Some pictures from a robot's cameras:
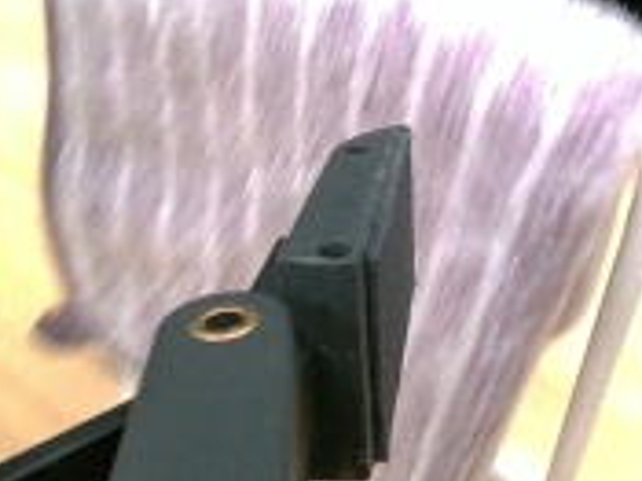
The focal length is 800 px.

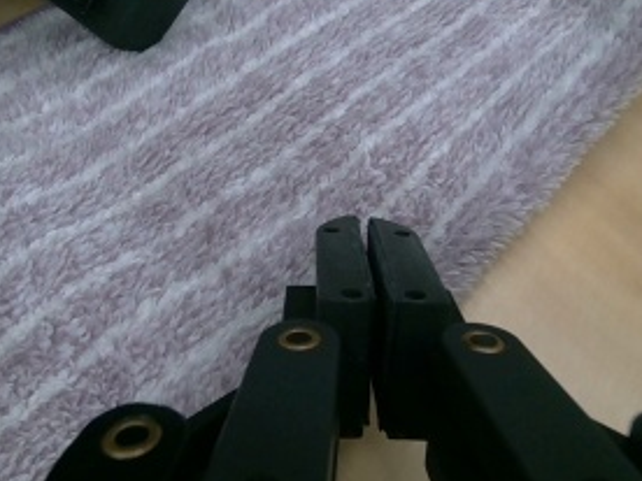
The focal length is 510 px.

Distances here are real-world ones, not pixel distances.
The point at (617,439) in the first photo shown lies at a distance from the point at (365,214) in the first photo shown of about 26 centimetres.
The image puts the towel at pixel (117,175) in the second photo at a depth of 11 centimetres.
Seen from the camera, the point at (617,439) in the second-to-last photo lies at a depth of 30 centimetres.
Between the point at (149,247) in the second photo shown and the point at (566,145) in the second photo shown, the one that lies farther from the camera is the point at (566,145) in the second photo shown.
